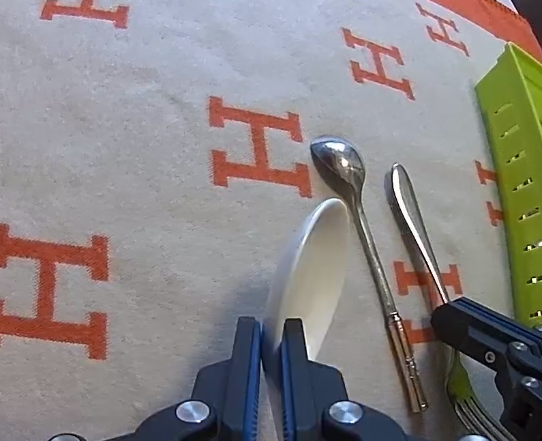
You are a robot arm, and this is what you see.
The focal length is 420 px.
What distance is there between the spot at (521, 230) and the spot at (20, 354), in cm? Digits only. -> 26.7
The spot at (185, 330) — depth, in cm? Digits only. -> 14.8
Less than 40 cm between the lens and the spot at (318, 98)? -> yes
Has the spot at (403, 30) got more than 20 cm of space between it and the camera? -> yes
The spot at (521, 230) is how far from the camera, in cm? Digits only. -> 22.8
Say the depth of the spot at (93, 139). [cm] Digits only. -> 15.8
